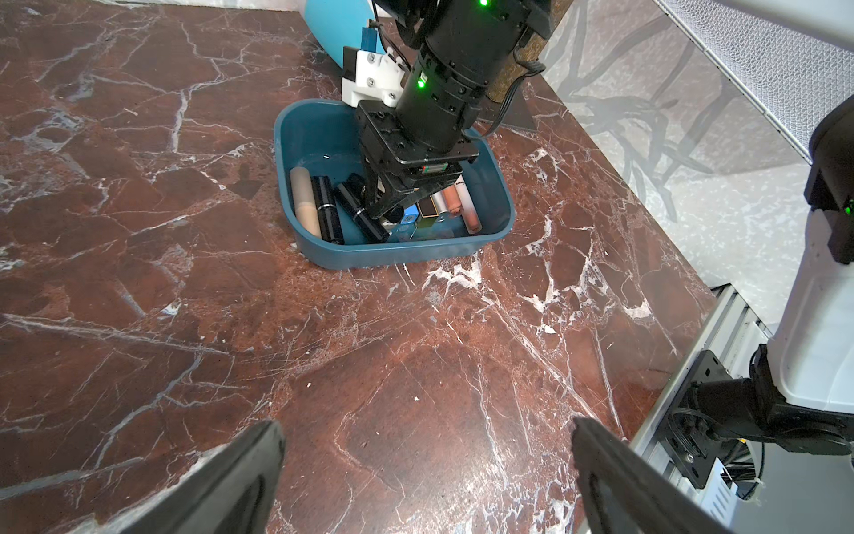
| the dark teal storage box at pixel 316,141 approach-axis distance ahead of gripper | 294mm |
| hand-cam up/down offset from the tool axis to the dark teal storage box at pixel 316,141 | Up by 52mm |
| L/R offset from the jaws to the dark teal storage box at pixel 316,141 | Left by 122mm |
